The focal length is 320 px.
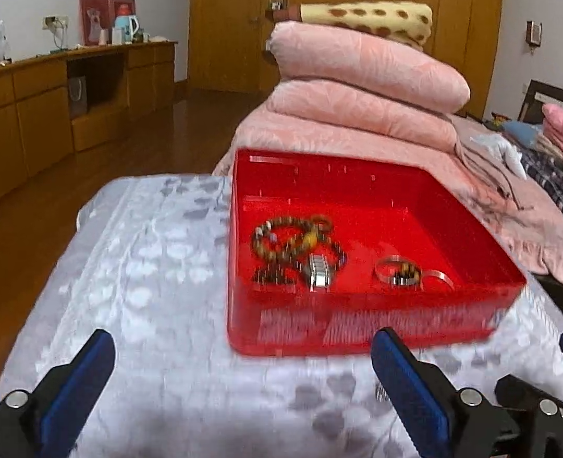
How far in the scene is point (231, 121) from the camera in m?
2.43

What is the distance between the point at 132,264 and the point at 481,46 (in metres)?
3.80

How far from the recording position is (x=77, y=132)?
4.852ft

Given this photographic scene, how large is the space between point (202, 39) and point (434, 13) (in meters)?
2.70

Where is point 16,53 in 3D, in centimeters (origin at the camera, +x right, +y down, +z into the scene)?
(-152.9, -108.4, 119.5)

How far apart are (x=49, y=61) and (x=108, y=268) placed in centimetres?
157.8

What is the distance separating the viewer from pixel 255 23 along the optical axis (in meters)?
3.16

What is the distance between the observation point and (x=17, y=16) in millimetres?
1079

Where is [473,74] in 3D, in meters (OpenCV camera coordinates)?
(2.107, -1.642, 2.703)

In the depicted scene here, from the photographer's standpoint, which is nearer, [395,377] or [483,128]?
[395,377]

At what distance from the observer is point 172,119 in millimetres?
2314

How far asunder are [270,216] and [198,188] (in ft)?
0.34

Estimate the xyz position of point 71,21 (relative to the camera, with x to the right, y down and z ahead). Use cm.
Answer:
(-142.4, -151.5, 154.9)

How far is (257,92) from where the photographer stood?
3608mm

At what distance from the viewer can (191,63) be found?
11.578 ft

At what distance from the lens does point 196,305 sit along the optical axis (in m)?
0.24

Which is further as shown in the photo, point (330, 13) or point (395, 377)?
point (330, 13)

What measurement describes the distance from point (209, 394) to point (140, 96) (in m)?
2.37

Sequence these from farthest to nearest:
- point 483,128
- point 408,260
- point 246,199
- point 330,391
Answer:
point 483,128 → point 246,199 → point 408,260 → point 330,391

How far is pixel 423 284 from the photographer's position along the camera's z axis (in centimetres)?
29.5

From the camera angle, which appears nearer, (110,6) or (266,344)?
(266,344)

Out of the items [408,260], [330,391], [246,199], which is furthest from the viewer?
[246,199]

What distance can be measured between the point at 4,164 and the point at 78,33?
1339 mm
